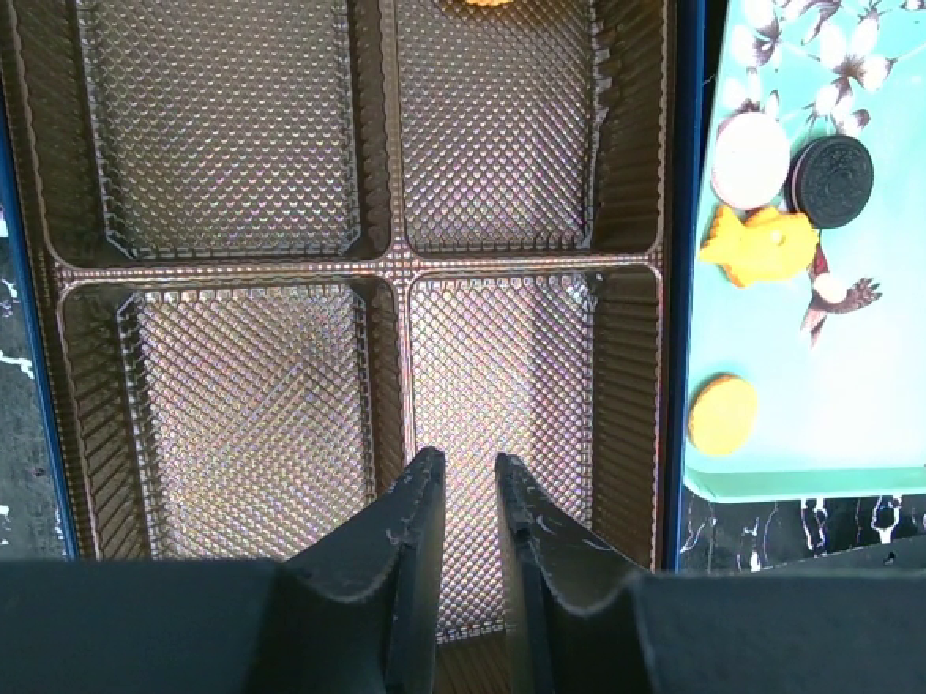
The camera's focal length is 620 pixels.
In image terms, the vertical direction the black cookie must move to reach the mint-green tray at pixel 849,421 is down.
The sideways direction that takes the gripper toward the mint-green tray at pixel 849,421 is right.
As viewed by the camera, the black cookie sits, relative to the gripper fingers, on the right.
